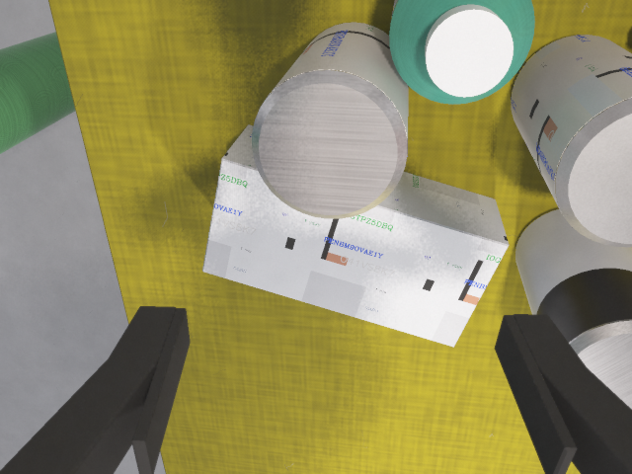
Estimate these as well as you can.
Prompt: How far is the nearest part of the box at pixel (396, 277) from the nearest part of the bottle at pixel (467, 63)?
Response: about 72mm

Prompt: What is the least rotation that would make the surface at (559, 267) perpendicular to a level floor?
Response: about 0 degrees

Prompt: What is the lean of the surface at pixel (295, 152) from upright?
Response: about 90 degrees

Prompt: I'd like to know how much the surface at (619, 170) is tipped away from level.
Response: about 0 degrees

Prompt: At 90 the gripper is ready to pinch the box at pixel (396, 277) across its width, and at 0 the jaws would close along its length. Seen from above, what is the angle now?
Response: about 13 degrees

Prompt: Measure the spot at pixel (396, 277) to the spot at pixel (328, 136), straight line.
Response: about 131mm

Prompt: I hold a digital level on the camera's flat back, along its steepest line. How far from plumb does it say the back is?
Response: about 58 degrees

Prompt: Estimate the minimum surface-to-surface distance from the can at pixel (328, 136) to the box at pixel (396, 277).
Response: about 15mm

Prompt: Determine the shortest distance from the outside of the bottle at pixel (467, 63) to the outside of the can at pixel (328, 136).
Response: about 4mm

